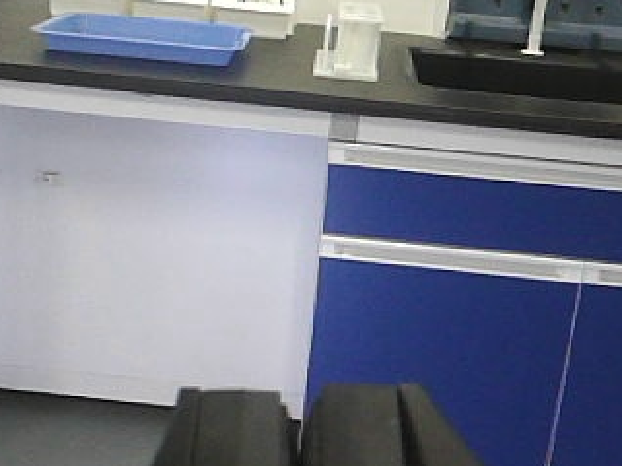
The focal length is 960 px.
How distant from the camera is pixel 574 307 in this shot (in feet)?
4.762

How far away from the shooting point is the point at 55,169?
5.918ft

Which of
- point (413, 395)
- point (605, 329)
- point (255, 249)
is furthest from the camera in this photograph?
point (255, 249)

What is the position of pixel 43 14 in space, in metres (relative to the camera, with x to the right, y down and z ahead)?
(-0.509, -0.416, 1.812)

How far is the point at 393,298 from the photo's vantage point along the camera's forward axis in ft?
4.803

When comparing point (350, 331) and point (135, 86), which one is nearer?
point (135, 86)

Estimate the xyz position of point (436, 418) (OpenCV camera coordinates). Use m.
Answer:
(0.014, 0.020, 0.106)

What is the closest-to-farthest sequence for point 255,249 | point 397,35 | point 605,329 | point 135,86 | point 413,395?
point 413,395
point 135,86
point 605,329
point 255,249
point 397,35

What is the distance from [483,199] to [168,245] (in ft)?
2.254

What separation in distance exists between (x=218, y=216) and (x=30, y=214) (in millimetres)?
363

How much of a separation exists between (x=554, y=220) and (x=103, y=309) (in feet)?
3.012

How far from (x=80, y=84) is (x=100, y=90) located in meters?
0.028

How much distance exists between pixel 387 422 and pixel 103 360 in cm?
188.7

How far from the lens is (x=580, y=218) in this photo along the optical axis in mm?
1407

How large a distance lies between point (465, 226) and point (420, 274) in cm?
10.0

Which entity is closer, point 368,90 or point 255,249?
point 368,90

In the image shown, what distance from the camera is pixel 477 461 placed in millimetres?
98

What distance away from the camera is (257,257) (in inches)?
72.39

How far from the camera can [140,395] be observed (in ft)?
6.381

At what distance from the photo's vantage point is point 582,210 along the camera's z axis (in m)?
1.403

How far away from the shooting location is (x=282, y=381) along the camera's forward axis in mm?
1910

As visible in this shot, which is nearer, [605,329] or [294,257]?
[605,329]

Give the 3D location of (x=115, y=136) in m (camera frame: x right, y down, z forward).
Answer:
(-0.364, -0.179, 1.777)
